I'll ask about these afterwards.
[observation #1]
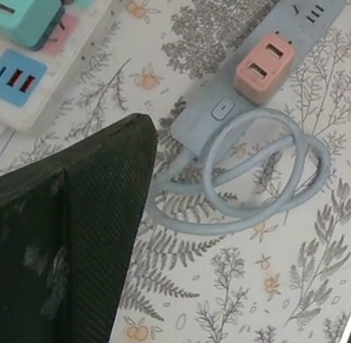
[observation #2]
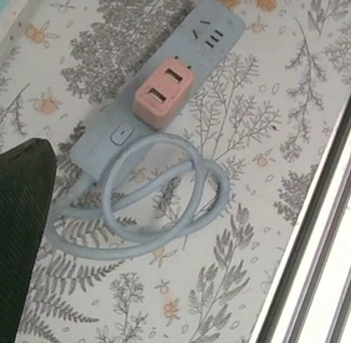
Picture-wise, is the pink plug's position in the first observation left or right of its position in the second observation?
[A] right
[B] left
A
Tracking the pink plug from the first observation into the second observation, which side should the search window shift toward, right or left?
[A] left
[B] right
A
